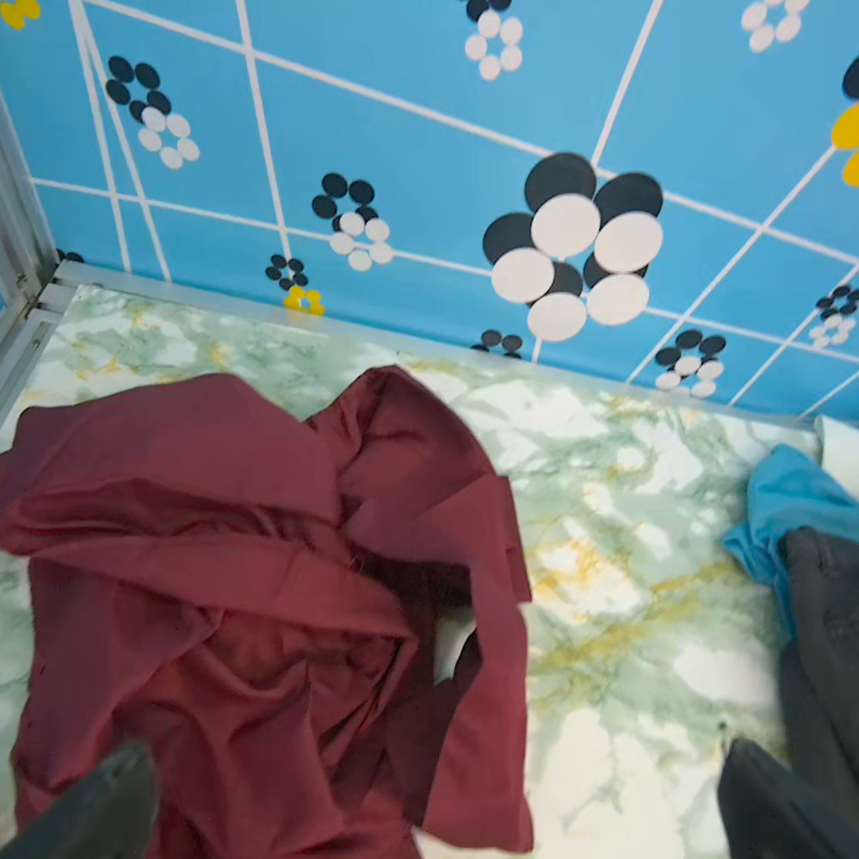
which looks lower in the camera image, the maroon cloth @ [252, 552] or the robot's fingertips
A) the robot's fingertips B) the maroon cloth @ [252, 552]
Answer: A
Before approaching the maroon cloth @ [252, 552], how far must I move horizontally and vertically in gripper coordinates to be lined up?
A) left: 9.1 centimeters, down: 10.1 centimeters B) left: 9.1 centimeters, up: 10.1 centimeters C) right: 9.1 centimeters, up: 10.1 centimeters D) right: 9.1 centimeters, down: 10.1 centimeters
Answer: A
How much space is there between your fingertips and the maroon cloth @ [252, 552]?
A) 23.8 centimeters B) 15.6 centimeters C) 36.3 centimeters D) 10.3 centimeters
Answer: A
